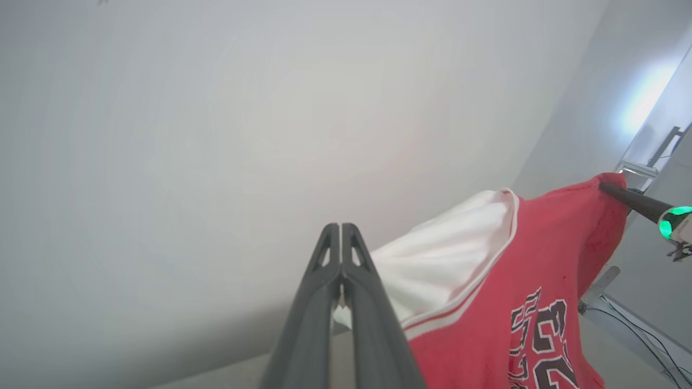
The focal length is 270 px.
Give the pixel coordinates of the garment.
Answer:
(545, 253)

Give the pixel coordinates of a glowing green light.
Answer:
(665,229)

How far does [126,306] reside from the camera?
0.29 meters

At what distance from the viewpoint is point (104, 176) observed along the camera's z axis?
0.753 ft

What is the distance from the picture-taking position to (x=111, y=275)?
0.27m

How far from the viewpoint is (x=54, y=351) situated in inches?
10.93
